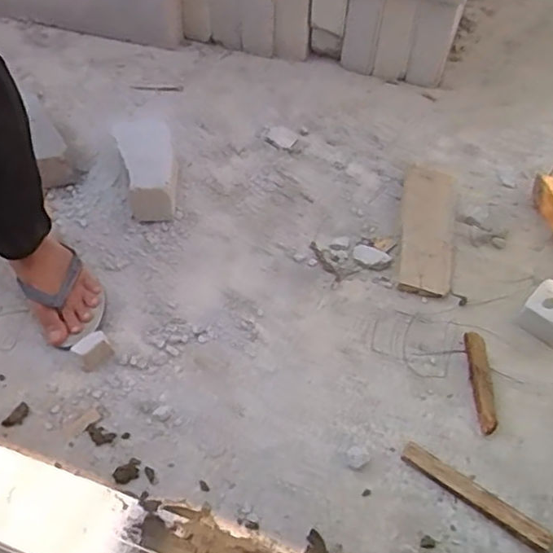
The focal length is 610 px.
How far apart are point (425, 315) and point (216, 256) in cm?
34.9

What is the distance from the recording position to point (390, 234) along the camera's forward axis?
1.040 meters

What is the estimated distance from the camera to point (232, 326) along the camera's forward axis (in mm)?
929

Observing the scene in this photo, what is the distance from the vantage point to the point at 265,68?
4.378 ft

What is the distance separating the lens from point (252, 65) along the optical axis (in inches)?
53.19

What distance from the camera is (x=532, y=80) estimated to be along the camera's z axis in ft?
4.346

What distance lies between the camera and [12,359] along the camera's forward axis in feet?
2.872

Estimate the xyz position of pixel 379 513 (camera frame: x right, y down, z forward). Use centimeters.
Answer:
(12.9, 29.5, 76.4)

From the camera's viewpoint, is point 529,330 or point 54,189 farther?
point 54,189

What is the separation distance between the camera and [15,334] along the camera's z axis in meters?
0.896

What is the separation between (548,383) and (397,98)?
27.11 inches

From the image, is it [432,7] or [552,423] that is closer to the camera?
[552,423]

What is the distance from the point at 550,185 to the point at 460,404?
0.387 metres

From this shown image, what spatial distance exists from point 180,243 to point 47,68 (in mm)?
632

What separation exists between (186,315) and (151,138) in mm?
352

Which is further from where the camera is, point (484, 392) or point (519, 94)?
point (519, 94)

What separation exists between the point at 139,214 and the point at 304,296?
0.319 metres

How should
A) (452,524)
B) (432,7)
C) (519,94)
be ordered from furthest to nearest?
(519,94) → (432,7) → (452,524)

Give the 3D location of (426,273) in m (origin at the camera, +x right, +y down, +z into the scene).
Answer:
(0.241, -0.005, 0.984)

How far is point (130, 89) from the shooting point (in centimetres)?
129.8

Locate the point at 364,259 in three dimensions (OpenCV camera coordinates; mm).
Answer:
(146, -28, 1013)

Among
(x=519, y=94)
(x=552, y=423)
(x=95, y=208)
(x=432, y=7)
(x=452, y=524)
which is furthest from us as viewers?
(x=519, y=94)

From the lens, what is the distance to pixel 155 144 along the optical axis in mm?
1073
